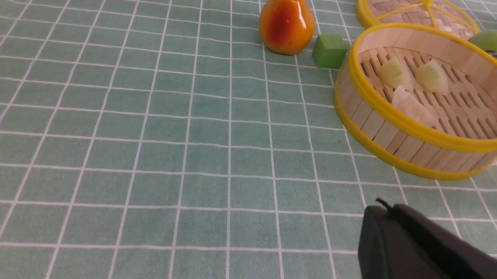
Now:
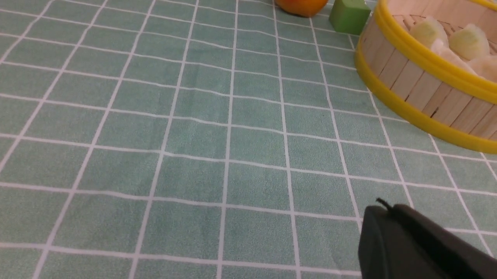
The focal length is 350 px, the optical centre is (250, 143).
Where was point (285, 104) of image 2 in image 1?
[274, 150]
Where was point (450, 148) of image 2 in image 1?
[410, 178]
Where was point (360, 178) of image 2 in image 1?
[333, 214]
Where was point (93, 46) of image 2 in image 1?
[115, 110]
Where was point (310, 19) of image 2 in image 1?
[295, 57]
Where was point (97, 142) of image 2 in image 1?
[129, 203]
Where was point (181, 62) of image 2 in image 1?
[188, 117]
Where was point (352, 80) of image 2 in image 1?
[331, 119]
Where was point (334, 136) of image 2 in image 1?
[313, 177]
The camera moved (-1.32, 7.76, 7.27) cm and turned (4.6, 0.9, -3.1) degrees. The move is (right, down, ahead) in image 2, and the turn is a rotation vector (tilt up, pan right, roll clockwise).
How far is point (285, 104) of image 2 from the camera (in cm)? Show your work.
Same point in image 1: (274, 150)
Lens distortion: small
Without the rotation = (274, 150) rotated by (-4.6, -0.9, 3.1) degrees = (267, 179)
Disparity in y = 179 - 104 = 75 px
Pixels from centre = 179 - 143 = 36 px
Depth = (focal length * move down - pixels from centre * move ahead) / disparity = (350 * 7.76 - 36 * 7.27) / 75 = (2716 - 261.72) / 75 = 2454.28 / 75 = 32.7 cm
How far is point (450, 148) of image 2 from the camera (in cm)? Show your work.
Same point in image 1: (410, 178)
Lens distortion: small
Without the rotation = (410, 178) rotated by (-4.6, -0.9, 3.1) degrees = (402, 215)
Disparity in y = 215 - 148 = 67 px
Pixels from centre = 215 - 143 = 72 px
Depth = (focal length * move down - pixels from centre * move ahead) / disparity = (350 * 7.76 - 72 * 7.27) / 67 = (2716 - 523.44) / 67 = 2192.56 / 67 = 32.7 cm
